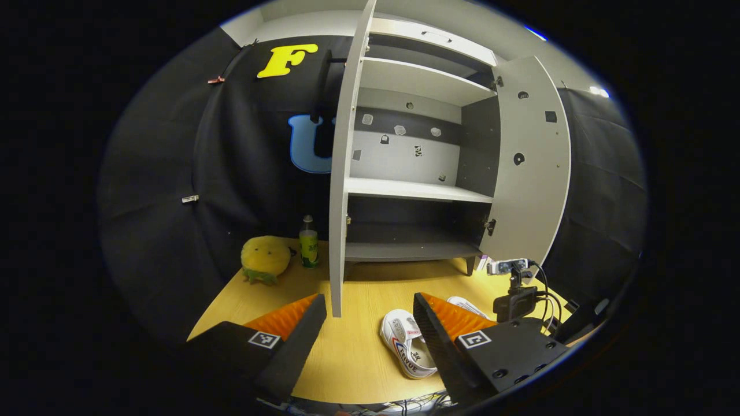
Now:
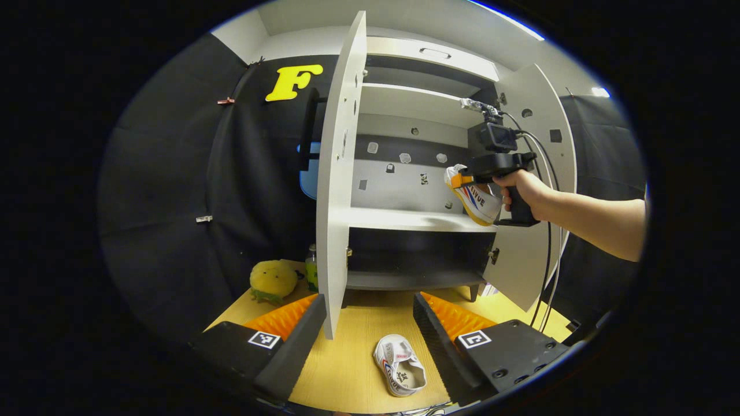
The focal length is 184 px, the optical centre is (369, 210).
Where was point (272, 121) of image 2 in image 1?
[262, 96]
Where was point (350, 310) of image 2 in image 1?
[348, 285]
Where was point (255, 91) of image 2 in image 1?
[246, 69]
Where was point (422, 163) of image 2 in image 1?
[416, 136]
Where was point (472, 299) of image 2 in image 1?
[468, 273]
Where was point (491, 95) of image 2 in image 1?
[488, 77]
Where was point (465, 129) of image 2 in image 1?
[459, 106]
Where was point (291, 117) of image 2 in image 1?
[282, 92]
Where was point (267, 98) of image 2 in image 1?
[259, 75]
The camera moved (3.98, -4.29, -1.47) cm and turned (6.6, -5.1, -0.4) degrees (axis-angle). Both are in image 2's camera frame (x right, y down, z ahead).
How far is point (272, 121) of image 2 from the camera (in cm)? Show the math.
Match in image 1: (262, 96)
Lens distortion: too large to triangulate
Depth by eye ≈ 72.5 cm
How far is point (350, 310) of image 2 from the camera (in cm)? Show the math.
Match in image 1: (348, 285)
Lens distortion: too large to triangulate
Depth by eye ≈ 49.8 cm
